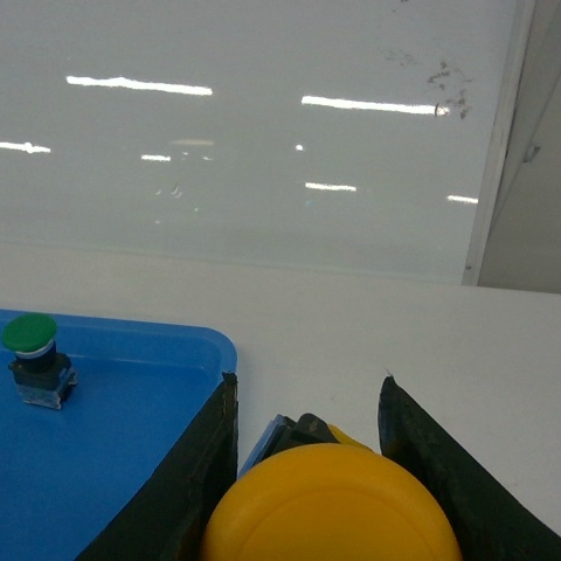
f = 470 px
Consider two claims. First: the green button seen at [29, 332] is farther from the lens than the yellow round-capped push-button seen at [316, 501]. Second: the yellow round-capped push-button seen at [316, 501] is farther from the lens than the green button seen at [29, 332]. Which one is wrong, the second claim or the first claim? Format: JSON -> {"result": "the second claim"}
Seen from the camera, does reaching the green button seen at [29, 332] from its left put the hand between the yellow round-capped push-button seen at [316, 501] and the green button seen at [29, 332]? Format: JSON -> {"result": "no"}
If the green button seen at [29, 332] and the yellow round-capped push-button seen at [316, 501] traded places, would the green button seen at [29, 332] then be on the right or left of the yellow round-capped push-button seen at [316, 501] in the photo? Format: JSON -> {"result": "right"}
